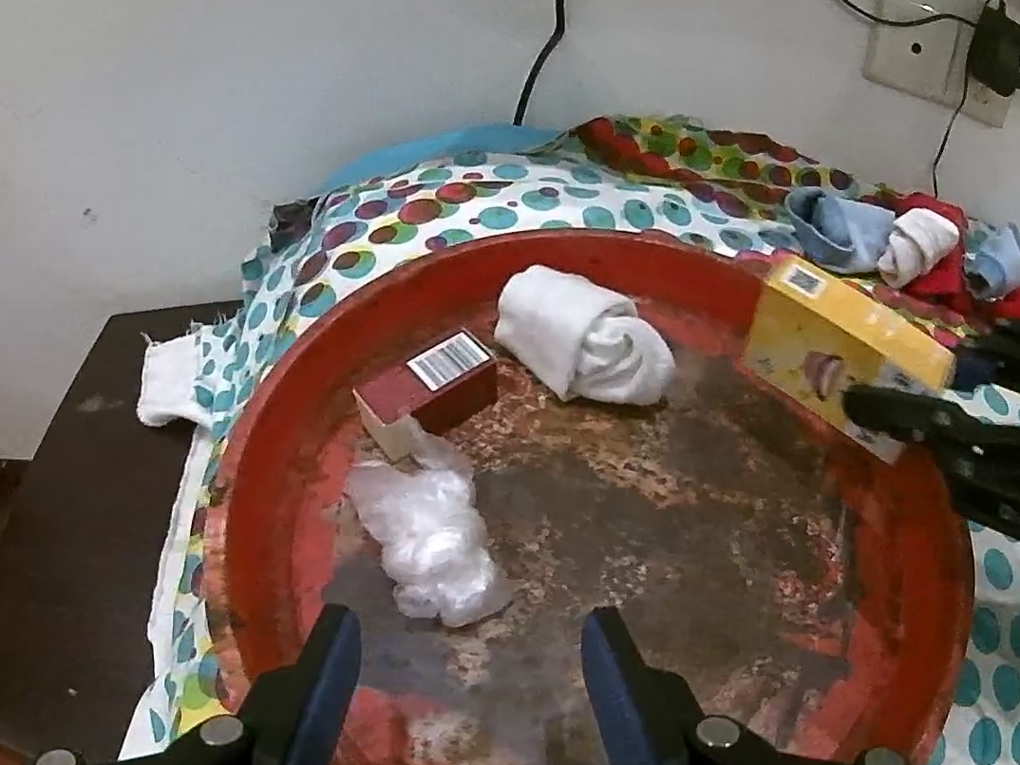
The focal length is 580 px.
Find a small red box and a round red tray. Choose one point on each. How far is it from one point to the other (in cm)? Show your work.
Small red box: pixel (449, 383), depth: about 25.9 cm
Round red tray: pixel (802, 576), depth: about 22.2 cm
Difference in the image plane: about 17.7 cm
Depth difference = 25.9 - 22.2 = 3.7 cm
Distance = sqrt(difference in the image plane^2 + depth difference^2) = sqrt(17.7^2 + 3.7^2) = 18.1 cm
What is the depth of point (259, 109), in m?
0.41
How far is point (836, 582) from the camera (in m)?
0.22
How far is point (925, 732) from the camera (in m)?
0.14
